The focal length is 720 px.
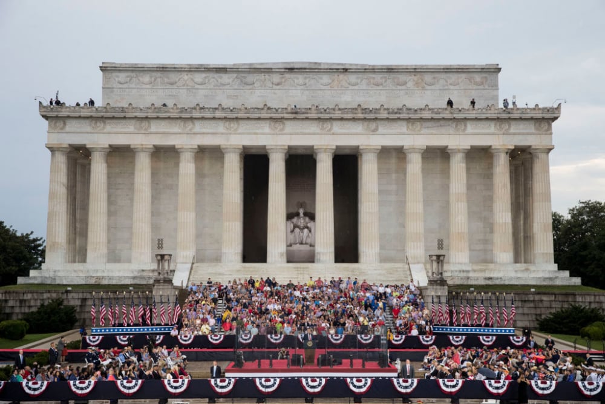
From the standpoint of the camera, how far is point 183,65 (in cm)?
7144

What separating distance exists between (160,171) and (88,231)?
895 centimetres

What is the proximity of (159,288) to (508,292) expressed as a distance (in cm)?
2684

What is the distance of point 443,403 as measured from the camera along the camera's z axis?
32.2 meters

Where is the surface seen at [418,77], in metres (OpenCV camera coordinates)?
(11.53, -12.41, 71.69)

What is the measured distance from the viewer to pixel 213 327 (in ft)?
153

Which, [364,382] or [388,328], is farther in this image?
[388,328]

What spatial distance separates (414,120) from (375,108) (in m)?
3.84

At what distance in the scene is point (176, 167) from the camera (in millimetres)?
70312

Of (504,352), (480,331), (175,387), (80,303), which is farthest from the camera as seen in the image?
(80,303)

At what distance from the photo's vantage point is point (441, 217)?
231ft

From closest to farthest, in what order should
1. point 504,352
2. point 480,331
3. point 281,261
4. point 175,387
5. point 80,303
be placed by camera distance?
point 175,387, point 504,352, point 480,331, point 80,303, point 281,261

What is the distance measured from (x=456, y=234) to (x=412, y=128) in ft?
35.1

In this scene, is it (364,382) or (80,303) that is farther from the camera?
(80,303)

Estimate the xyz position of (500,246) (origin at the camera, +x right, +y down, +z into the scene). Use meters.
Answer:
(18.38, 4.15, 66.81)

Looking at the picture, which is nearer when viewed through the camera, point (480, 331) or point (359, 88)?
point (480, 331)

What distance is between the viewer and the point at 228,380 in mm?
30984

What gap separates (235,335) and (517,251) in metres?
41.7

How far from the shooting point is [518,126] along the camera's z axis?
67.1 meters

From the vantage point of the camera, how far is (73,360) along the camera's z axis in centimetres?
4003

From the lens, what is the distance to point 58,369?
32031 mm

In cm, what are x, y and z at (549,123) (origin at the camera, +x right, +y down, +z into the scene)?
(2299, -732, 6700)

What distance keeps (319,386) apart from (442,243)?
1593 inches
